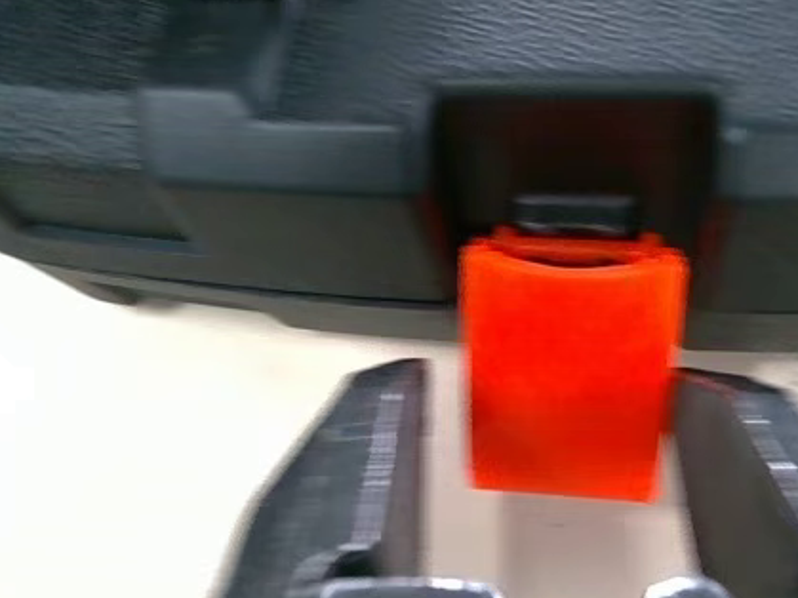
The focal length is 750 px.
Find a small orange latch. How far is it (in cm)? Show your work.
Position in the image: (570, 360)
Endpoints: (463, 355), (672, 370)
Span in pixels = √((672 − 463)² + (370 − 355)²) = 210 px
Actual span ≈ 2.9 cm
Depth = focal length × actual span / span in pixels = 750 × 2.9 / 210 = 10.4 cm
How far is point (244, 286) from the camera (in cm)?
12.0
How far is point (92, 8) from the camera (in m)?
0.102
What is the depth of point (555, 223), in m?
0.099
